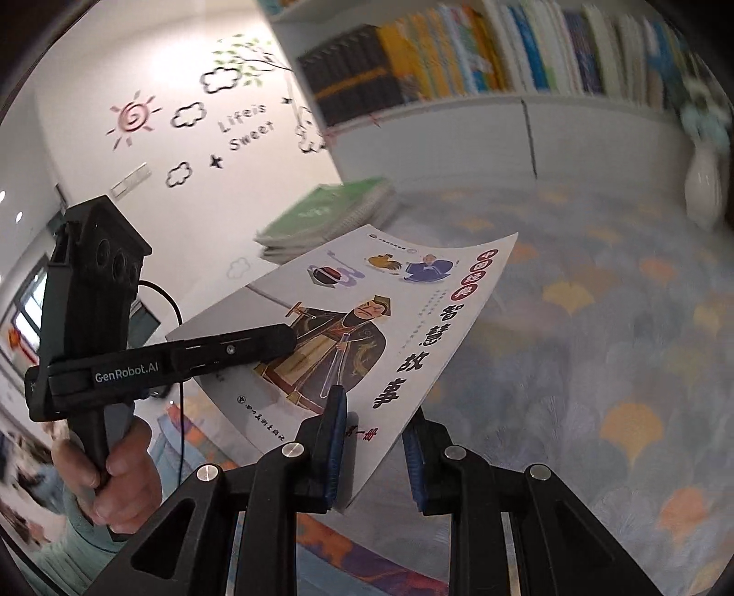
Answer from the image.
**Which one is more in the foreground, the spot at pixel 204,125 or the spot at pixel 606,314? Tell me briefly.**
Should be the spot at pixel 606,314.

**Distance of the spot at pixel 380,397 from the lens? Answer in a sentence.**
The camera is 4.4 inches from the spot at pixel 380,397.

**Give the depth of the spot at pixel 264,446 relative to the camera. Answer in a sentence.**
It's roughly 4.8 inches from the lens.

**How long would a straight line from the spot at pixel 367,191 to the spot at pixel 204,125 be? Tell me briefly.**
About 61.6 inches.

**Work out how far the spot at pixel 367,191 is from the camera's viewpoint. Answer in a sentence.**
The camera is 17.2 inches from the spot at pixel 367,191.

**Is the spot at pixel 159,243 more in the foreground than the spot at pixel 426,496?**
No.

